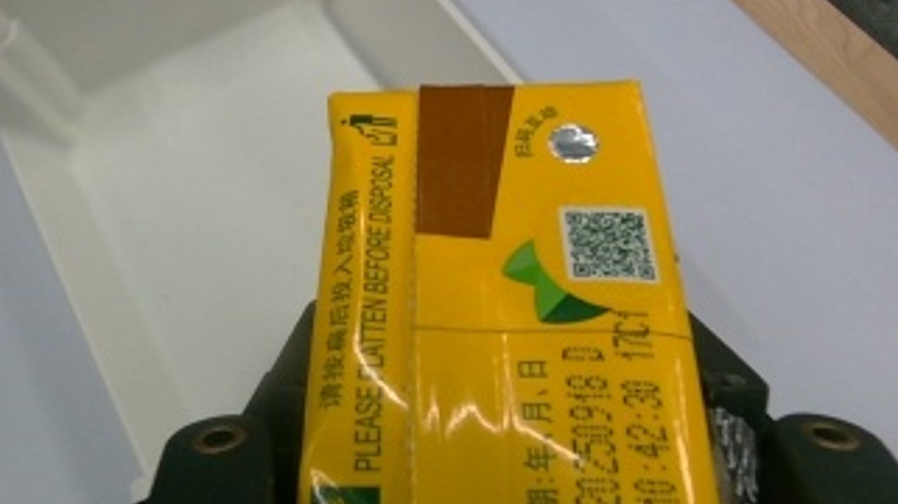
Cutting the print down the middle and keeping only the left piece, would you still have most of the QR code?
No.
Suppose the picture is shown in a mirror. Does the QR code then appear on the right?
No.
